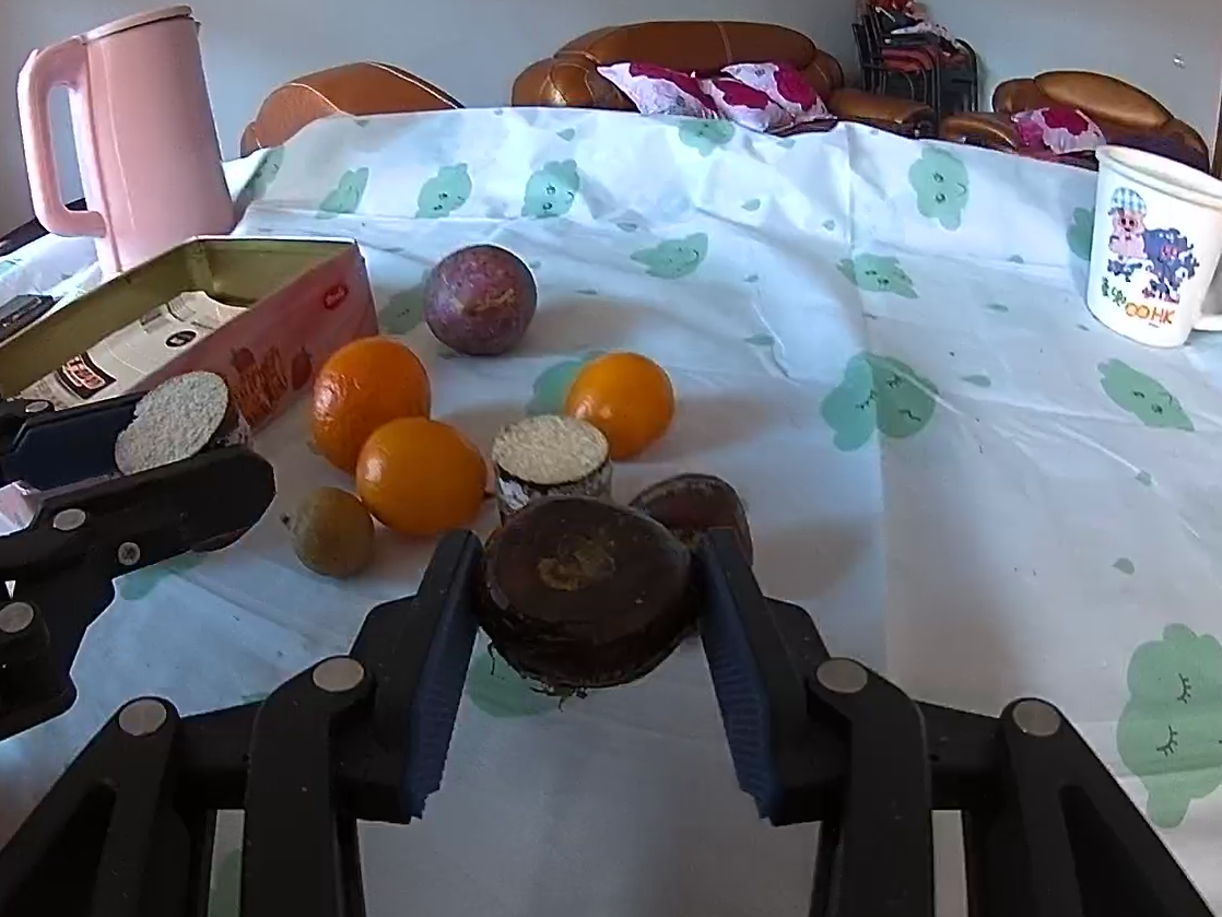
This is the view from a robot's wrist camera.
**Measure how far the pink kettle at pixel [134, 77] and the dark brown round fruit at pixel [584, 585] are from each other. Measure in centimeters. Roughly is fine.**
About 55 cm

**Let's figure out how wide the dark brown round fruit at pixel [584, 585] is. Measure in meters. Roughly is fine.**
About 0.04 m

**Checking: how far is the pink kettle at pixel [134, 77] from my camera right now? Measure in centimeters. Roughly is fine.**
About 42 cm

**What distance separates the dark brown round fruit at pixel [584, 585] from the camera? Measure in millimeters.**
About 102 mm

